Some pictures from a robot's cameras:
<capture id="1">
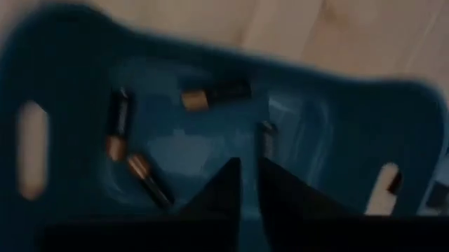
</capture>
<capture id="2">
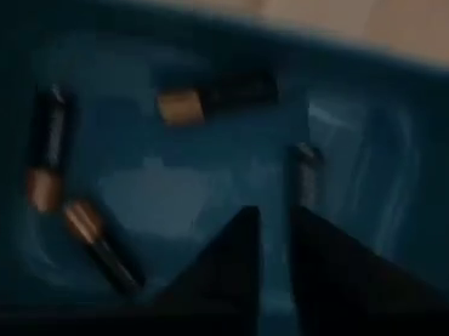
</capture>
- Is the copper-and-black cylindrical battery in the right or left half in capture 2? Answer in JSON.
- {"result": "left"}
